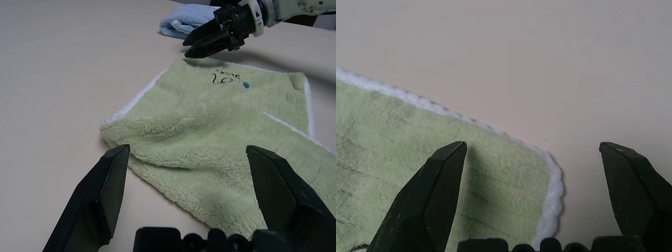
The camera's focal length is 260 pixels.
Relative to the camera, the white edging located at (553, 168) sits at a depth of 12.9 cm.
The camera sees the point at (487, 122) at a depth of 14.6 cm.
In camera coordinates, the point at (469, 178) has a depth of 13.6 cm.
